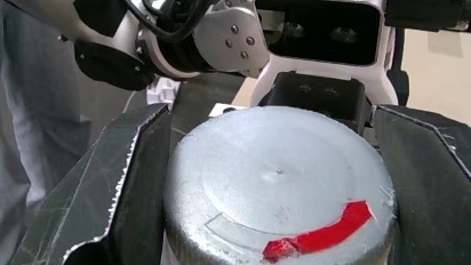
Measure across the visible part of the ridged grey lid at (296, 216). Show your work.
Actual span ~ 4.1 cm
Edge pixels: (164, 201), (394, 228)
Span in pixels = sqrt((394 - 164)**2 + (228 - 201)**2) = 232 px
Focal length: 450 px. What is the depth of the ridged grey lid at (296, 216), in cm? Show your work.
Distance = focal length * actual span / span in pixels = 450 * 4.1 / 232 = 8.0 cm
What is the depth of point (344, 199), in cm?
8.1
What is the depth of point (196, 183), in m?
0.08
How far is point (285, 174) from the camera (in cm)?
8.5
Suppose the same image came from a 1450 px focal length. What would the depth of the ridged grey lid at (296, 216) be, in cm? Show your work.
Distance = focal length * actual span / span in pixels = 1450 * 4.1 / 232 = 25.6 cm
